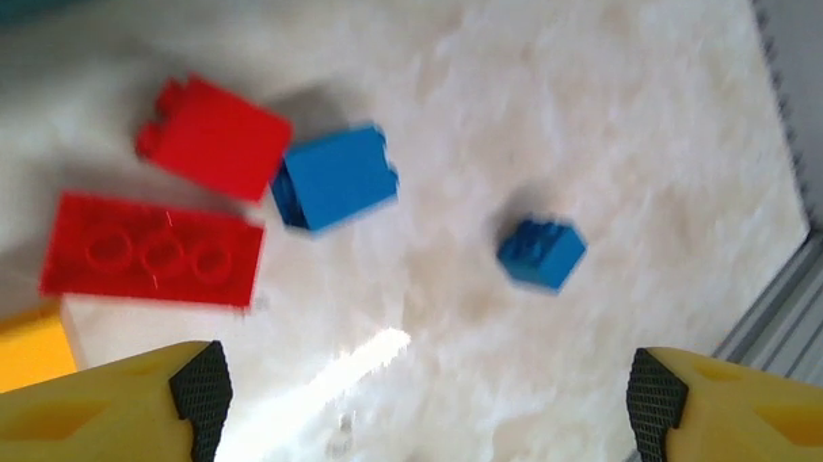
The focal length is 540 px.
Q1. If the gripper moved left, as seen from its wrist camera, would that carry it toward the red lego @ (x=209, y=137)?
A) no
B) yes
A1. B) yes

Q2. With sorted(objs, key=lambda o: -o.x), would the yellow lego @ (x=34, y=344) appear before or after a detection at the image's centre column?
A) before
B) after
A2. B) after

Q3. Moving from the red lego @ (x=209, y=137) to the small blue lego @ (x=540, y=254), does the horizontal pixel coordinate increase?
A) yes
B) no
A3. A) yes

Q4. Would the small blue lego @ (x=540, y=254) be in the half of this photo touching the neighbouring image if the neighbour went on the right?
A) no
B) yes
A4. B) yes

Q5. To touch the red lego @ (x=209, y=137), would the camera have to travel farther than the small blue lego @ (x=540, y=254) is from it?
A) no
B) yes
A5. A) no

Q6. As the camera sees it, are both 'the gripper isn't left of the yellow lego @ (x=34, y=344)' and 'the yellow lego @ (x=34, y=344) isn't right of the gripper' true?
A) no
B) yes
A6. B) yes

